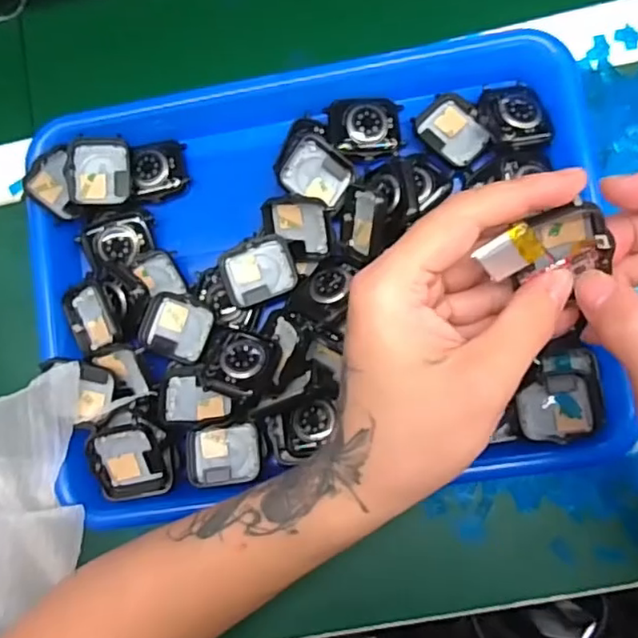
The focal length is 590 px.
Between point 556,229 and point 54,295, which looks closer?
point 556,229

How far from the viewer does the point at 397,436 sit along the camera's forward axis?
0.695 ft

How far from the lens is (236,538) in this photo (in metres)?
0.24

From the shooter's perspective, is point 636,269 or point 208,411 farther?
point 208,411

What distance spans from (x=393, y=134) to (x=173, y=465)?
238mm

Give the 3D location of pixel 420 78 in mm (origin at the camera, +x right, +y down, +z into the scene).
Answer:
(63, -150, 371)

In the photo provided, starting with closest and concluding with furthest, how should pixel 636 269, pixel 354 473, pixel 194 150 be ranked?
pixel 354 473 < pixel 636 269 < pixel 194 150

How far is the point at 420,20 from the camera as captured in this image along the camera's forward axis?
526 mm

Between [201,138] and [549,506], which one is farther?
[201,138]

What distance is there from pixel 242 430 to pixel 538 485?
176 mm

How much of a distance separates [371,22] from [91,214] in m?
0.32

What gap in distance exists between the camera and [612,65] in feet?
1.20

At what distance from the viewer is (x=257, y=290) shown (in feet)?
1.17

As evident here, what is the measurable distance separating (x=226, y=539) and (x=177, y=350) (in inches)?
5.45

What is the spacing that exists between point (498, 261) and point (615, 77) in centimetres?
22.6

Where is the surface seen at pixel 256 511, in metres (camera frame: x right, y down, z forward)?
(-0.025, 0.078, 0.240)

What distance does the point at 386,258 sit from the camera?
21.6 cm

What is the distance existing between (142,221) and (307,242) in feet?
0.34

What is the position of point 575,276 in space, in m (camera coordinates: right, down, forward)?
(0.101, -0.017, 0.234)

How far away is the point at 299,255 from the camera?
14.07 inches

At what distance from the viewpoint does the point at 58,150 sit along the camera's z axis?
0.37 metres

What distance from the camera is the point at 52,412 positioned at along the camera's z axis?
12.93 inches

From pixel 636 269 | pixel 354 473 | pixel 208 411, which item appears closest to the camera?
pixel 354 473
